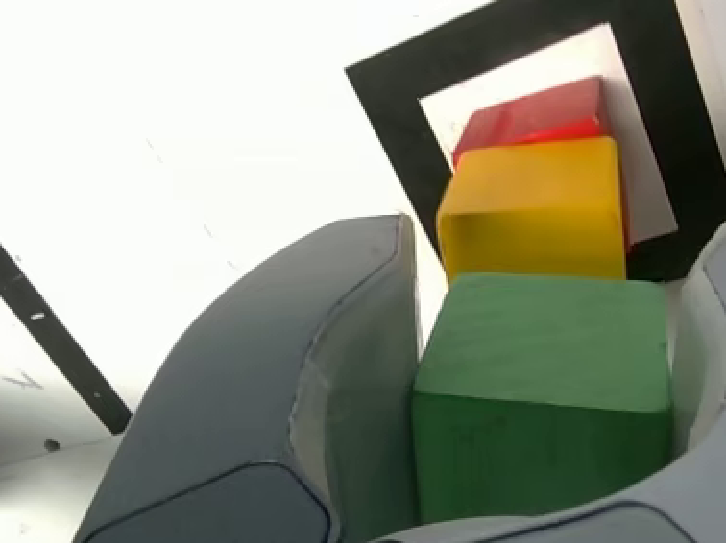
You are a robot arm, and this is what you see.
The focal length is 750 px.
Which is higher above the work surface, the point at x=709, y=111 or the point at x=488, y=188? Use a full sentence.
The one that's higher is the point at x=488, y=188.
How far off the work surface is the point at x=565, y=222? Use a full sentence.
Relative to the work surface, the height of the point at x=565, y=222 is 3.0 inches.
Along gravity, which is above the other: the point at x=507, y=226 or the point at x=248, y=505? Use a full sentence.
Of the point at x=507, y=226 and the point at x=248, y=505, the point at x=248, y=505 is higher.
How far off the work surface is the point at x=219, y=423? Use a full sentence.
Measured up from the work surface, the point at x=219, y=423 is at 6.8 inches.
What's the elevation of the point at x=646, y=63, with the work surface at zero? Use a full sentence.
Relative to the work surface, the height of the point at x=646, y=63 is 0.0 inches.
